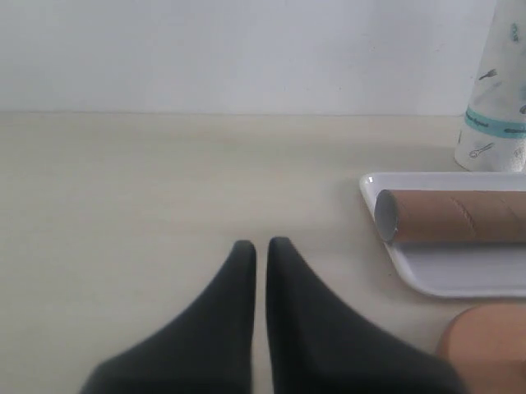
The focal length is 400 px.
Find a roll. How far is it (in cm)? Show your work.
Location: (408, 215)
Edge pixels: (449, 191), (449, 241)
Size in the image = 241 − 191 = 50 px
Real size ≈ 4.9 cm
Depth = focal length × real size ÷ size in the image = 400 × 4.9 ÷ 50 = 39.2 cm
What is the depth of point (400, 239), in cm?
38.3
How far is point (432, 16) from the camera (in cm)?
60.3
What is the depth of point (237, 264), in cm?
9.7
